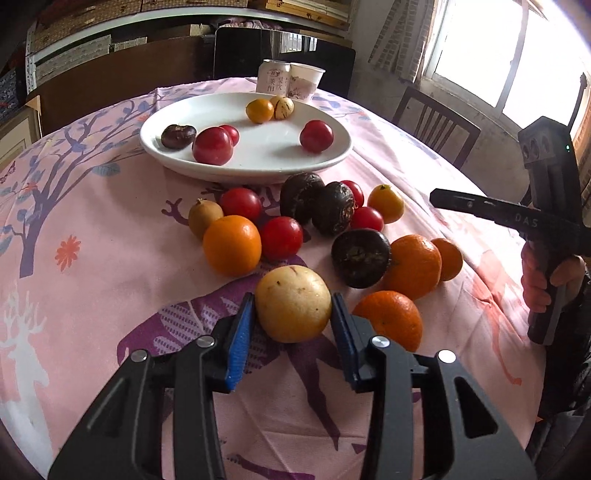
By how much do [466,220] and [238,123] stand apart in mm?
360

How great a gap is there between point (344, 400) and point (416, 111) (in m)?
1.051

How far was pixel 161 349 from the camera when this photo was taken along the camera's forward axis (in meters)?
0.106

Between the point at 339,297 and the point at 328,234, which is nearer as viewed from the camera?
the point at 339,297

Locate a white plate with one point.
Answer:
[259,167]

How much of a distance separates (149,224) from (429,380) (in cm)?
20.1

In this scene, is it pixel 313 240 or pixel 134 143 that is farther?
pixel 134 143

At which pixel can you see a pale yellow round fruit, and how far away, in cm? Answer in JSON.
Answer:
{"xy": [293, 303], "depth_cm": 10.4}

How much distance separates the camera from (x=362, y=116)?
0.402 metres

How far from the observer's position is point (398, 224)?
21.7 centimetres

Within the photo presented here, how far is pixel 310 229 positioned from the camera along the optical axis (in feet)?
0.614

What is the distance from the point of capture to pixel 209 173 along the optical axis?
162 millimetres

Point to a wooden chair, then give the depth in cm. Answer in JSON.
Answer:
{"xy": [436, 125], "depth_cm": 69.3}

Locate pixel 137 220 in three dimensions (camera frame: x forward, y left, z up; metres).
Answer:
(0.156, 0.128, 0.019)

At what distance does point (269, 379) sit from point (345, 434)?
0.057 metres

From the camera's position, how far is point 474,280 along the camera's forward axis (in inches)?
7.22

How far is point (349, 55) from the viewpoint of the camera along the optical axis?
1.095 m

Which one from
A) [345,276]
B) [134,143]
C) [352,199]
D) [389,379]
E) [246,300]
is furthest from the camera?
[134,143]

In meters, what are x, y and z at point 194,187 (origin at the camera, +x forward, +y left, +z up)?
(0.192, 0.090, 0.052)

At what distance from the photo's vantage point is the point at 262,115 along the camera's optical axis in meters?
0.278
